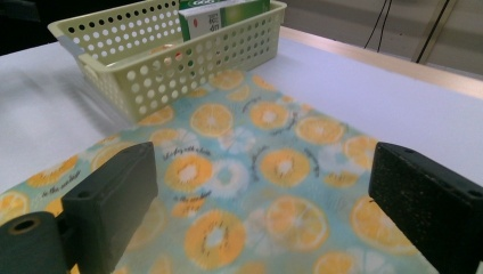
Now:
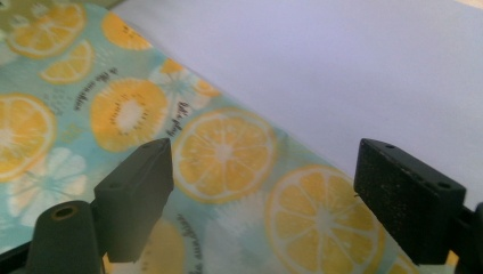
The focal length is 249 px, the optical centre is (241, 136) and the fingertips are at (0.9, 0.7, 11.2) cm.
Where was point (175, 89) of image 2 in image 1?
[291, 107]
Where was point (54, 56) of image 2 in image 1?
[231, 90]
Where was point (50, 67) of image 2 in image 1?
[230, 94]
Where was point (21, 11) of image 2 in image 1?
[212, 73]
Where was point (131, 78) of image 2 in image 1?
[267, 101]
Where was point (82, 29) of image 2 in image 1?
[243, 80]
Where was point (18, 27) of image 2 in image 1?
[212, 78]
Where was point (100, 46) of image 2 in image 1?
[253, 87]
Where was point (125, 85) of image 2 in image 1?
[264, 104]
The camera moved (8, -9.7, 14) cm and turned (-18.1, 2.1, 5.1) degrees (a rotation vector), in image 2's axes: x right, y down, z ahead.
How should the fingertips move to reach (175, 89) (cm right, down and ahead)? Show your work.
Same point in image 1: (291, 107)
Lens distortion: small
With the camera's turn undone = (291, 107) rotated by (18.1, -2.1, -5.1) degrees = (279, 17)
Parallax in x = 279 - 175 = 104 px
Pixels from centre = 279 - 241 = 38 px
Depth = (focal length · move right - pixels from centre · move ahead) / parallax = (249 · 8 - 38 · 14) / 104 = (1992 - 532) / 104 = 1460 / 104 = 14.0 cm
Right of the camera = (x - centre x) · depth / focal length = (175 - 241) · 14.0 / 249 = -3.7 cm
Down from the camera = (y - centre y) · depth / focal length = (89 - 136) · 14.0 / 249 = -2.6 cm
Offset = (right, down, depth) - fingertips = (-3.7, -2.6, 14.0) - (0.9, 0.7, 11.2) = (-4.6, -3.3, 2.8) cm
Between the fingers? no
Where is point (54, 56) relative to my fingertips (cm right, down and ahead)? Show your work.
Same point in image 1: (231, 90)
Lens distortion: small
With the camera's turn undone = (231, 90) rotated by (18.1, -2.1, -5.1) degrees = (212, 2)
Parallax in x = 212 - 54 = 158 px
Pixels from centre = 212 - 241 = -29 px
Depth = (focal length · move right - pixels from centre · move ahead) / parallax = (249 · 8 - (-29) · 14) / 158 = (1992 - (-406)) / 158 = 2398 / 158 = 15.2 cm
Right of the camera ≈ -11.6 cm
Down from the camera ≈ -5.0 cm
Offset = (right, down, depth) - fingertips = (-11.6, -5.0, 15.2) - (0.9, 0.7, 11.2) = (-12.5, -5.7, 4.0) cm
Between the fingers? no
